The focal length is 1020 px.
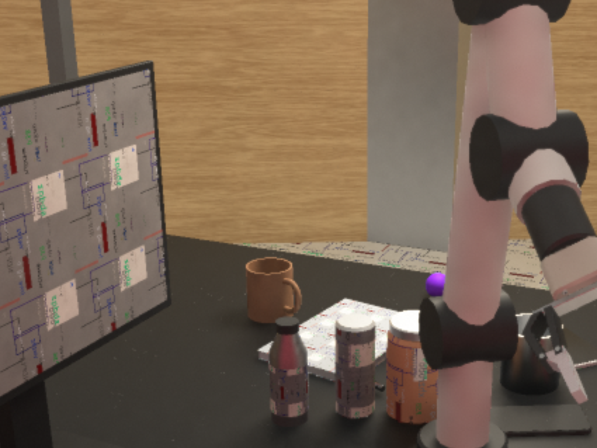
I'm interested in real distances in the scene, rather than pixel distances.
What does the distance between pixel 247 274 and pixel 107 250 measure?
0.434 m

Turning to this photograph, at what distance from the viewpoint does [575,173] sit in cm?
99.4

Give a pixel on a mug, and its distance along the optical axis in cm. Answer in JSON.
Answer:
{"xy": [271, 290], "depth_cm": 163.9}

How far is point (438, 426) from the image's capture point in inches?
47.91

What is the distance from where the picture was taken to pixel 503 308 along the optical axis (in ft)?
3.797

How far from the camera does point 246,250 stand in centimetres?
198.5

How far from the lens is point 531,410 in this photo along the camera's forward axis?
134.0cm

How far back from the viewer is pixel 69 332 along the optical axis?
1.206 m

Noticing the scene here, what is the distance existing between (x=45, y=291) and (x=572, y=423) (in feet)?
2.225

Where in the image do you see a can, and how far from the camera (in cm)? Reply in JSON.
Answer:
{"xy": [354, 365], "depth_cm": 132.0}

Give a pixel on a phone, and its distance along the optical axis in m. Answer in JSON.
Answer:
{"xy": [541, 420], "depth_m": 1.314}

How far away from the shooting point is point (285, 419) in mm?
1334

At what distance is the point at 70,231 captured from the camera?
46.71 inches

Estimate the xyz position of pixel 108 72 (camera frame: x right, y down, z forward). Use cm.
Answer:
(-21.5, -17.2, 120.9)

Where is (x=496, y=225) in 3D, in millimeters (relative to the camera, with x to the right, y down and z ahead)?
(212, 1, 1085)

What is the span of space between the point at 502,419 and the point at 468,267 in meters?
0.307
